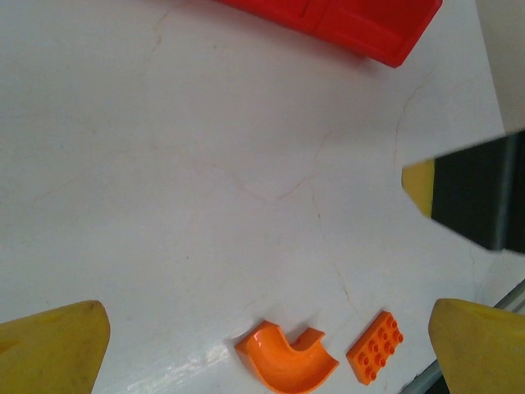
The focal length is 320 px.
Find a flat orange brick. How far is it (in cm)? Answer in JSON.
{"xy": [376, 346], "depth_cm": 29.3}
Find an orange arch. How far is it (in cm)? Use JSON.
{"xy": [288, 361], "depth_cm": 23.9}
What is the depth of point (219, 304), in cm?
22.9
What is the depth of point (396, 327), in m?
0.313
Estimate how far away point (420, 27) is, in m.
0.310
